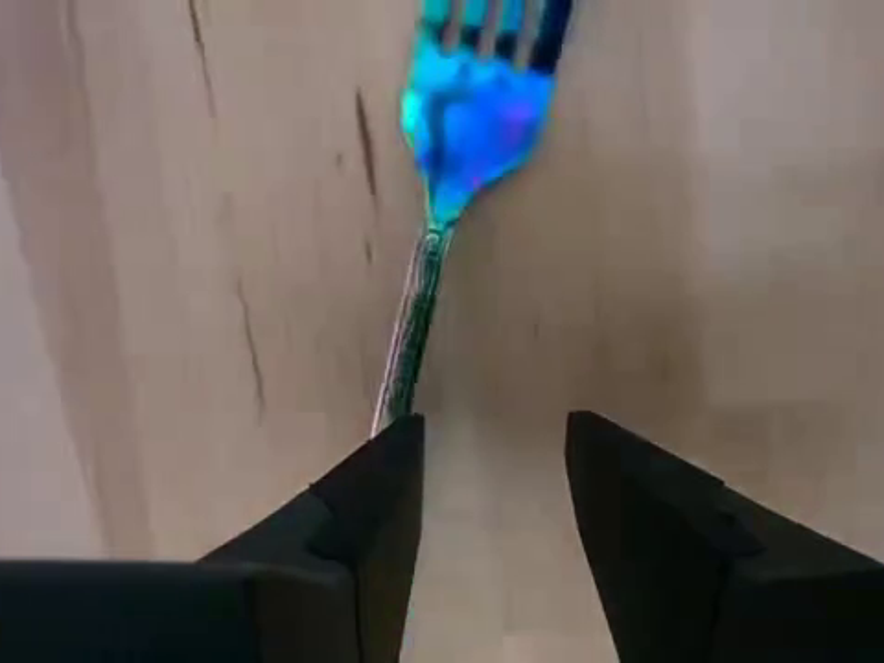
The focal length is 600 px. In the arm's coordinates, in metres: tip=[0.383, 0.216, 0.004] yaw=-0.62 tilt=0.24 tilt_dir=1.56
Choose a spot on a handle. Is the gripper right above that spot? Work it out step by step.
Handle: at (409, 350)
Where the gripper would land: (504, 436)
Offset right in the picture ≈ -0.017 m
Offset up in the picture ≈ 0.016 m
Picture right, in the arm's axes = (cos(yaw), sin(yaw)) = (cos(-0.62), sin(-0.62)) = (0.814, -0.581)
Picture up, in the arm's axes = (-sin(yaw), cos(yaw)) = (0.581, 0.814)
Move = offset right * picture right + offset up * picture up = -0.017 * (0.814, -0.581) + 0.016 * (0.581, 0.814) = (-0.005, 0.023) m
New position = tip + move = (0.383, 0.216) + (-0.005, 0.023) = (0.378, 0.239) m
Distance to move = sqrt((-0.005)^2 + 0.023^2) = 0.024 m
Lined up (within 0.02 m)? 0.024 >= 0.02, so no
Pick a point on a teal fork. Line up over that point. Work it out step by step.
Teal fork: at (472, 111)
Where the gripper would land: (504, 436)
Offset right in the picture ≈ -0.005 m
Offset up in the picture ≈ 0.058 m
Picture right, in the arm's axes = (cos(yaw), sin(yaw)) = (cos(-0.62), sin(-0.62)) = (0.814, -0.581)
Picture up, in the arm's axes = (-sin(yaw), cos(yaw)) = (0.581, 0.814)
Move = offset right * picture right + offset up * picture up = -0.005 * (0.814, -0.581) + 0.058 * (0.581, 0.814) = (0.030, 0.050) m
New position = tip + move = (0.383, 0.216) + (0.030, 0.050) = (0.413, 0.266) m
Distance to move = sqrt(0.030^2 + 0.050^2) = 0.058 m
Lined up before the move (within 0.02 m)? 0.058 >= 0.02, so no
